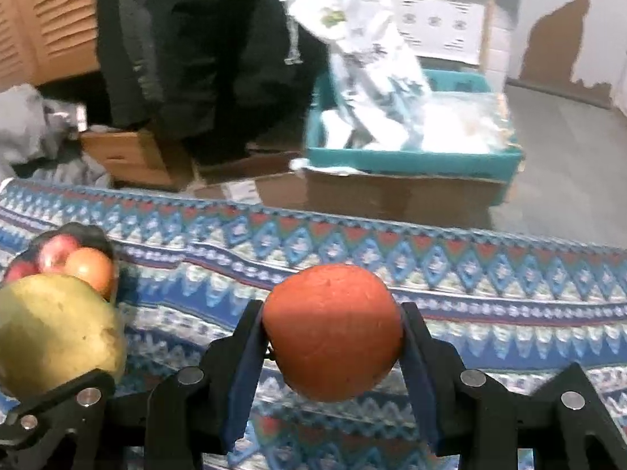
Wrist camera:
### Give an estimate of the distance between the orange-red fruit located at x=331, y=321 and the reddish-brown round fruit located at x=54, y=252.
approx. 393 millimetres

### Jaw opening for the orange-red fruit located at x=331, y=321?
approx. 40 millimetres

